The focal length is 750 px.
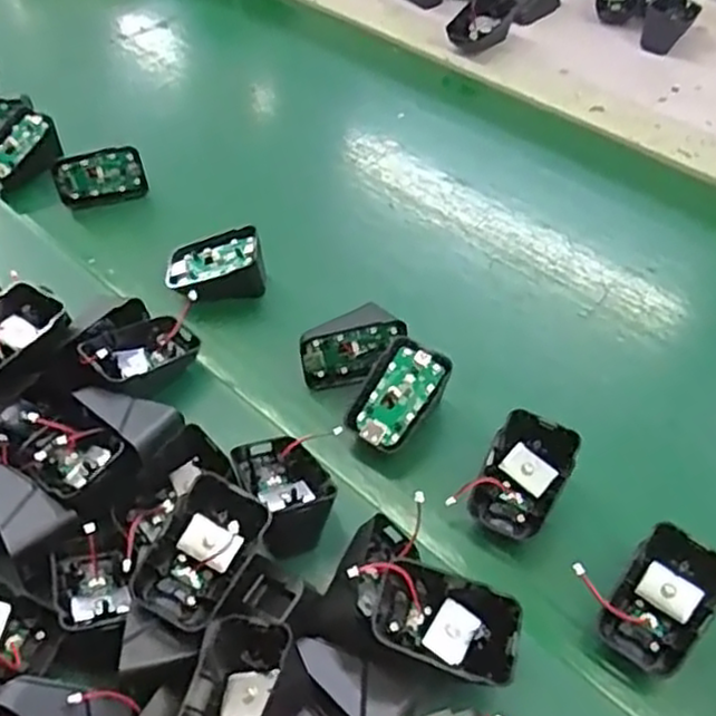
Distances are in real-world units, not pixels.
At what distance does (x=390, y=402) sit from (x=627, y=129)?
1.225ft

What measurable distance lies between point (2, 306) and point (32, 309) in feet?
0.066

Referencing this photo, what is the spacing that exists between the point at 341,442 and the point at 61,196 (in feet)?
1.093

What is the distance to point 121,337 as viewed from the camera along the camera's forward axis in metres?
0.486

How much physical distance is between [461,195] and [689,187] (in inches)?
7.31

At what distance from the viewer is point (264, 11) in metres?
0.900

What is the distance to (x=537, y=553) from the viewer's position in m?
0.428

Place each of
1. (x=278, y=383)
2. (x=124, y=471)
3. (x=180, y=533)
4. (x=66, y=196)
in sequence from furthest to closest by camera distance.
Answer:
(x=66, y=196) → (x=278, y=383) → (x=124, y=471) → (x=180, y=533)

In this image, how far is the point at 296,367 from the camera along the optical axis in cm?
50.8

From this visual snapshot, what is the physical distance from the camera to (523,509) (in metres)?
0.425

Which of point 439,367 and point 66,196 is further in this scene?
point 66,196

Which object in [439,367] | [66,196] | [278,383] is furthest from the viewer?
[66,196]

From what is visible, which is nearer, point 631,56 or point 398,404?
point 398,404

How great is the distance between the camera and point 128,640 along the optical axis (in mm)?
353

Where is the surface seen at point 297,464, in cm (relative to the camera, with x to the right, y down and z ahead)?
(-3.5, 6.2, 43.7)

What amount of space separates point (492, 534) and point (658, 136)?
1.343 ft

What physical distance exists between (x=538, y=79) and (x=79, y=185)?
0.431 meters

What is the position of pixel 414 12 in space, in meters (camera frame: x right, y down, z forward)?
(0.061, -0.372, 0.810)

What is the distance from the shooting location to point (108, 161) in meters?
0.606

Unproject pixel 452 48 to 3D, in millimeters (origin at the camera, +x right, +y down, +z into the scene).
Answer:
(94, -308, 747)

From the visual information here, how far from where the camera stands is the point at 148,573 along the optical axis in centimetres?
36.8

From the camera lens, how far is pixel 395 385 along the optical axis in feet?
1.519

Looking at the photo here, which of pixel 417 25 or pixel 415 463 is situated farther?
pixel 417 25
